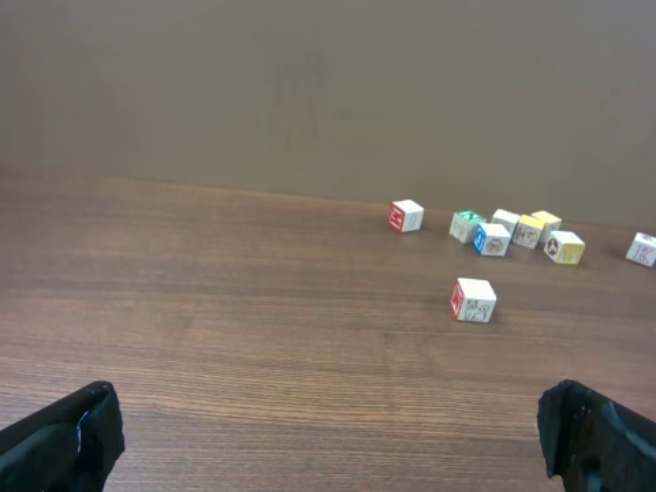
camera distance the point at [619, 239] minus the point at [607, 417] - 564mm
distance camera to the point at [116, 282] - 414mm
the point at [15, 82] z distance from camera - 557mm
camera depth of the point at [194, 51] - 542mm
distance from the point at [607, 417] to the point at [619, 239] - 682mm
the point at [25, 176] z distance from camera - 590mm
